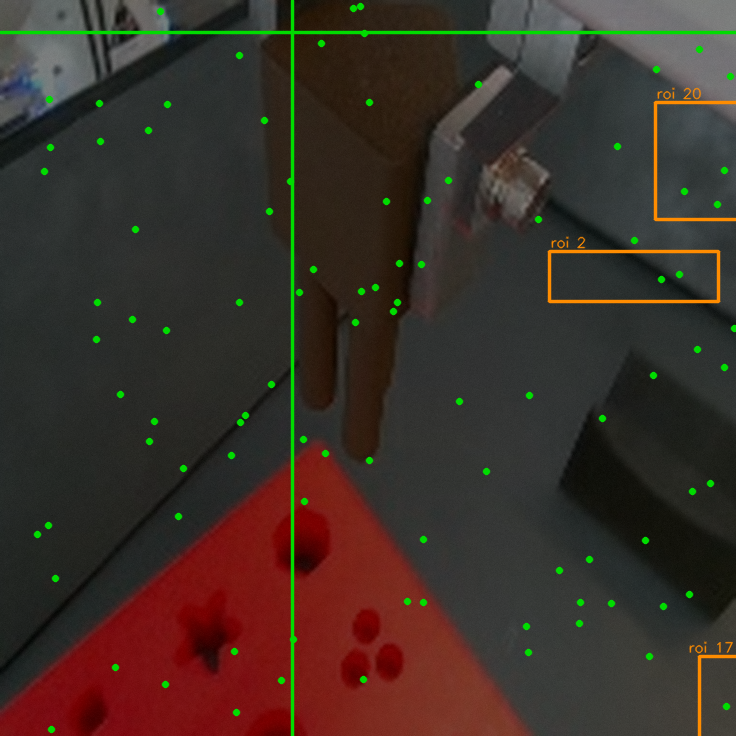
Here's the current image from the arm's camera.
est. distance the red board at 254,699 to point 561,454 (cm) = 28.1
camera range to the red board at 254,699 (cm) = 33.8
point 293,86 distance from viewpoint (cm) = 11.9
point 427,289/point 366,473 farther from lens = point 366,473
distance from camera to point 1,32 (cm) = 78.3
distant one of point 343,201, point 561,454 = point 561,454
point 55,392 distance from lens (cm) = 39.6
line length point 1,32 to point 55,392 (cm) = 60.7
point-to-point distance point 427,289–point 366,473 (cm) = 35.8
